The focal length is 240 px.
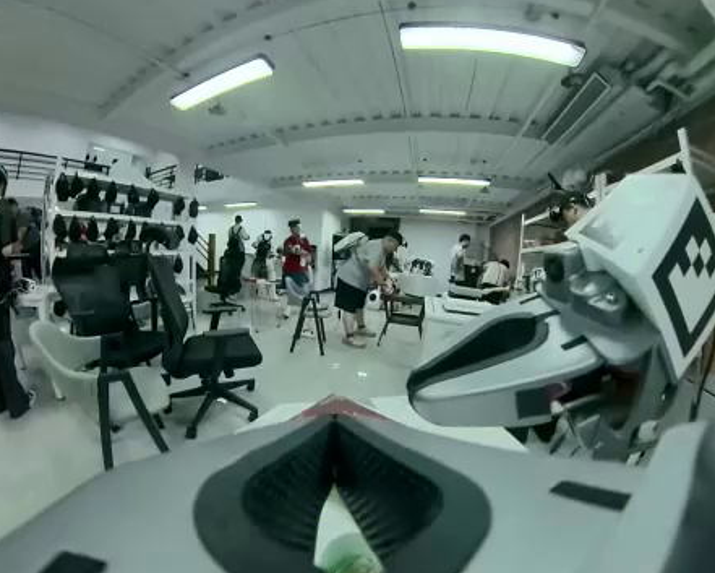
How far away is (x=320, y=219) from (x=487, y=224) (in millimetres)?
3472

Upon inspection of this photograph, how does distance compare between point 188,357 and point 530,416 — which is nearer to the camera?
point 530,416

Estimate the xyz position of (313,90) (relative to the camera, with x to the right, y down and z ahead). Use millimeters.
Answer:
(-403, -2094, 2169)

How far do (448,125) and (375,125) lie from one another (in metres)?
0.868

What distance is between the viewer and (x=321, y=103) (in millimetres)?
2414

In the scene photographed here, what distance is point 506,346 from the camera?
0.511 feet

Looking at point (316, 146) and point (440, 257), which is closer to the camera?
point (316, 146)

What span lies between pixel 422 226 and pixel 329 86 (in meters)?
3.491

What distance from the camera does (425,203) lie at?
4860 mm

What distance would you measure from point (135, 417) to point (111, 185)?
2710 mm

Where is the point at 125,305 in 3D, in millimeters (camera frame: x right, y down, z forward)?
(-1698, 137, 1327)

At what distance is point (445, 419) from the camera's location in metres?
0.134

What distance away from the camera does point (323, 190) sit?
453.1 cm

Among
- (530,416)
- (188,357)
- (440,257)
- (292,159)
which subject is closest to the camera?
(530,416)

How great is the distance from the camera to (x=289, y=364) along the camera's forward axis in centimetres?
220.8

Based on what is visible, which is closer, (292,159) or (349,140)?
(349,140)

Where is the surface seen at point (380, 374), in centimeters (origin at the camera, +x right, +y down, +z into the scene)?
(22.7, 83.3, 225.5)

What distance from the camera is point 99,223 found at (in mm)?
1751

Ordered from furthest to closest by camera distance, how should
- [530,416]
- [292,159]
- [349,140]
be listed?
[292,159], [349,140], [530,416]

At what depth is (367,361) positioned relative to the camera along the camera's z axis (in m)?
2.511

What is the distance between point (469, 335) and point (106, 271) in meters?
2.209

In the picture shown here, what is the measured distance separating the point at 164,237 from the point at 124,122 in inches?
120.28

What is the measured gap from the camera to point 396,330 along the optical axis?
11.819 feet
